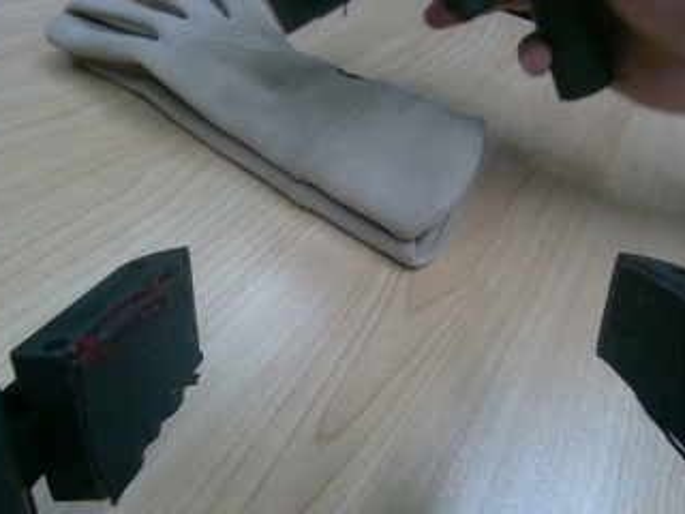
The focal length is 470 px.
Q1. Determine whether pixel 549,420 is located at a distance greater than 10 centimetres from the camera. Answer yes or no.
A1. yes

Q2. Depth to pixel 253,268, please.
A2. ~17.8 centimetres

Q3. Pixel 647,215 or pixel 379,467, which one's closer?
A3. pixel 379,467

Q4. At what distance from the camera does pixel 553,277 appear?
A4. ~19.3 centimetres

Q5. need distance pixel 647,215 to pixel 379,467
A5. ~19.6 centimetres

